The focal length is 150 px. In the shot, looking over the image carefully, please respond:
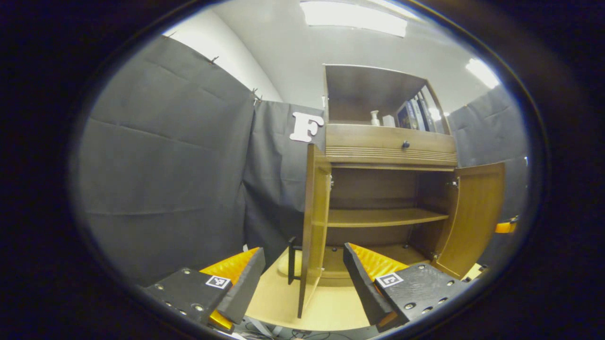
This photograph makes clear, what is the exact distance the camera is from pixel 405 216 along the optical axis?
19.37 inches

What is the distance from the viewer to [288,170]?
3.487 ft

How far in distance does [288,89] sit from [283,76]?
0.41m

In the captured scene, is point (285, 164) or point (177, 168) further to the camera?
point (285, 164)

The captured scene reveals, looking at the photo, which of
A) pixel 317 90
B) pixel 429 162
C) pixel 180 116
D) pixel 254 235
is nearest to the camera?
pixel 429 162

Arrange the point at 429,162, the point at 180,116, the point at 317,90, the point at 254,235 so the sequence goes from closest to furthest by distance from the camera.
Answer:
the point at 429,162 → the point at 180,116 → the point at 254,235 → the point at 317,90

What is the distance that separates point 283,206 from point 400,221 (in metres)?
0.76

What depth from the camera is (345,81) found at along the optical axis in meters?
0.68

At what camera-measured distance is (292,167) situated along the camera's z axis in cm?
107.1

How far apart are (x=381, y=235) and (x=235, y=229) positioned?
92.4cm

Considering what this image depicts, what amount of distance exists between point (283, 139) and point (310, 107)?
0.49 metres

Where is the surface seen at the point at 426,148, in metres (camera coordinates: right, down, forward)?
(0.466, -0.098, 0.421)

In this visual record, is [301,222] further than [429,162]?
Yes

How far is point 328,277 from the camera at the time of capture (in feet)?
1.48

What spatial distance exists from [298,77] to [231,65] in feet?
4.27

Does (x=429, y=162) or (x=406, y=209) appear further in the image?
(x=406, y=209)

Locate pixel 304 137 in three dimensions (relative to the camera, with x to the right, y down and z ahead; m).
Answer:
(0.012, -0.310, 1.170)

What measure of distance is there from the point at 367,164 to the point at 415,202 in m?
0.57

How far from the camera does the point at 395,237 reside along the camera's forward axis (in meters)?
0.73

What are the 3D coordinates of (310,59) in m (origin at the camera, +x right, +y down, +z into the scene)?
(0.123, -1.920, 1.683)

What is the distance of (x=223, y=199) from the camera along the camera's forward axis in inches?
31.85

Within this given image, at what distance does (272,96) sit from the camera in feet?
7.68

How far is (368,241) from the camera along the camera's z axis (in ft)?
2.51
